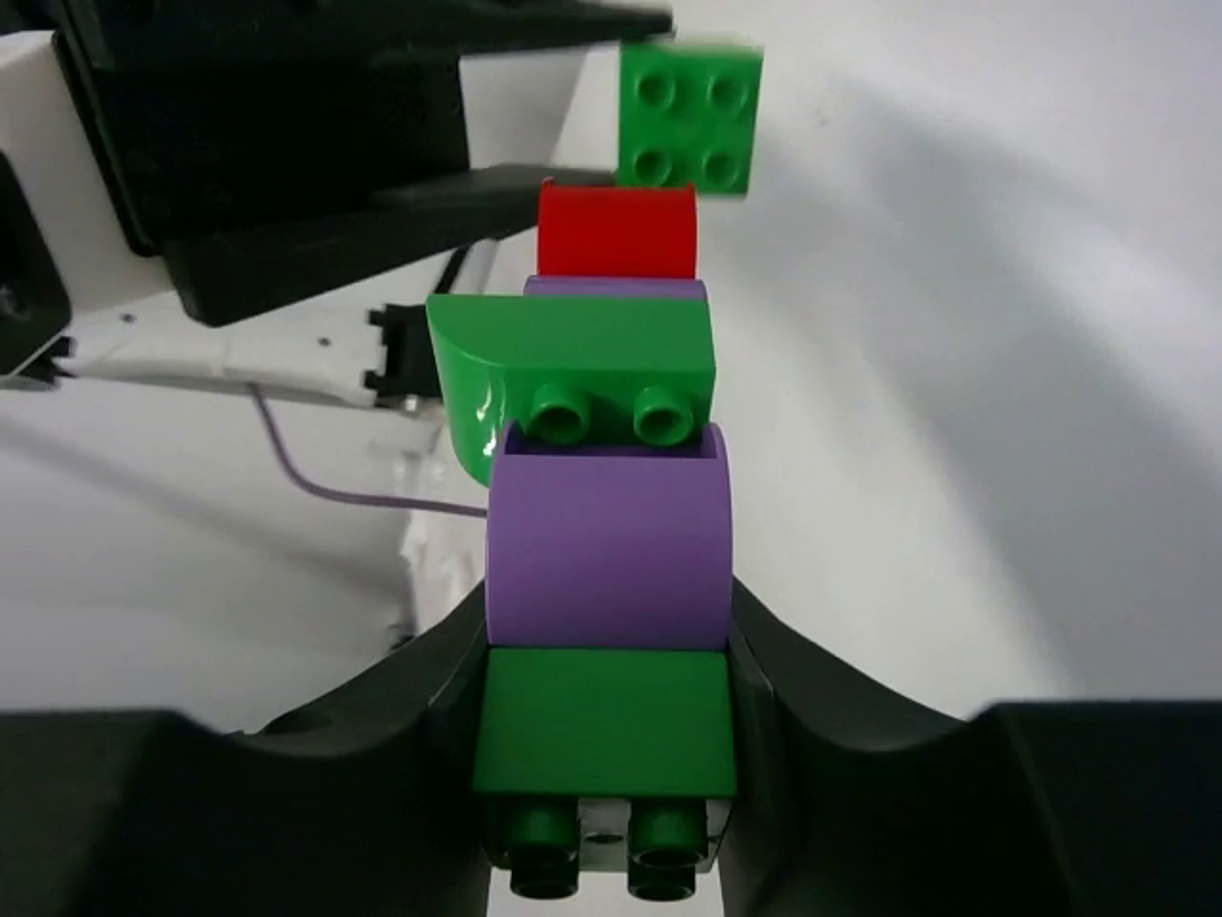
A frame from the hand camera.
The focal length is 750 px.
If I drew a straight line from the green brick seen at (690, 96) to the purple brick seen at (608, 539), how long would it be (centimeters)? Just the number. 11.7
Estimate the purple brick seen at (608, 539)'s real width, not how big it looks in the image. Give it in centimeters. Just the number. 3.2
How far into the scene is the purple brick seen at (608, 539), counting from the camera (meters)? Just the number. 0.100
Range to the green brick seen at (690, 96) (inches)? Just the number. 6.6
